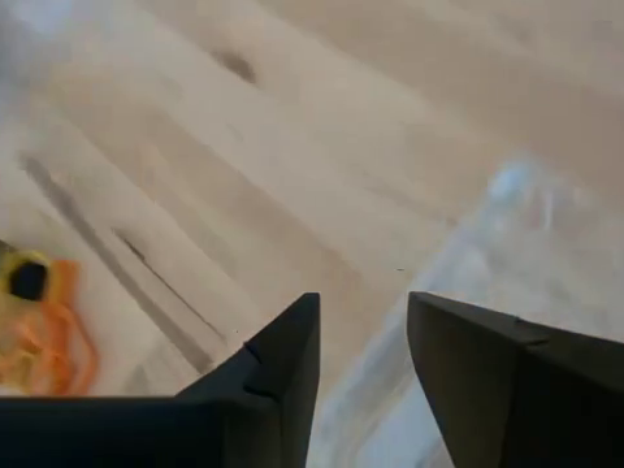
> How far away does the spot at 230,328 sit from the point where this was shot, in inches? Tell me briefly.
The estimated depth of the spot at 230,328 from the camera is 8.0 in.
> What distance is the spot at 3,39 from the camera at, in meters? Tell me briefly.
The spot at 3,39 is at a depth of 0.314 m.
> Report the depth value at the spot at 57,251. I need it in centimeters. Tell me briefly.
The spot at 57,251 lies at roughly 24.6 cm from the camera.
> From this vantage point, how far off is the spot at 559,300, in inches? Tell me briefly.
The camera is separated from the spot at 559,300 by 6.5 in.
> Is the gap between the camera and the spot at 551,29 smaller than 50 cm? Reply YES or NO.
YES
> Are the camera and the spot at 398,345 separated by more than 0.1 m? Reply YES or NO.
YES
